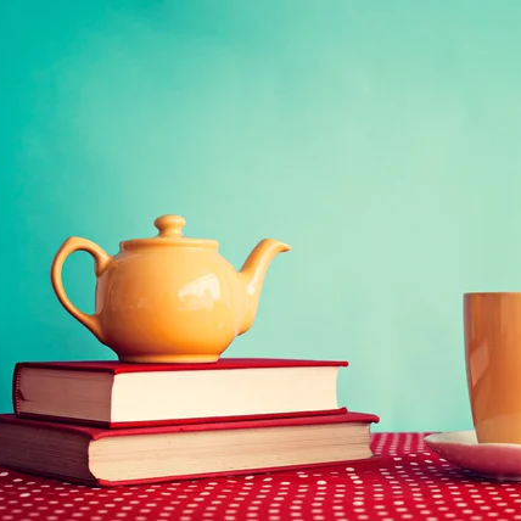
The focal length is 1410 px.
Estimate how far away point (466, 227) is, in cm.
127.8
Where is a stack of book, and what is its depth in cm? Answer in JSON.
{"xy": [174, 420], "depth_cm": 89.5}
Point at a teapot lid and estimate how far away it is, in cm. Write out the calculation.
Position in the image: (168, 235)
Endpoints: (121, 242), (216, 241)
Size in pixels = √((216 - 121)² + (242 - 241)²) = 95 px
Real size ≈ 6.5 cm
Depth = focal length · real size / size in pixels = 1410 · 6.5 / 95 = 96.5 cm
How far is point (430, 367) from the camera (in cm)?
127.5
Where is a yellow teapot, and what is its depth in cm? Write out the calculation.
Position in the image: (168, 293)
Endpoints: (56, 296), (261, 291)
Size in pixels = √((261 - 56)² + (296 - 291)²) = 205 px
Real size ≈ 13.6 cm
Depth = focal length · real size / size in pixels = 1410 · 13.6 / 205 = 93.5 cm
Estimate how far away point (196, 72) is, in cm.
126.4
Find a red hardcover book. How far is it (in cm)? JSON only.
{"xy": [174, 448], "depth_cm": 88.8}
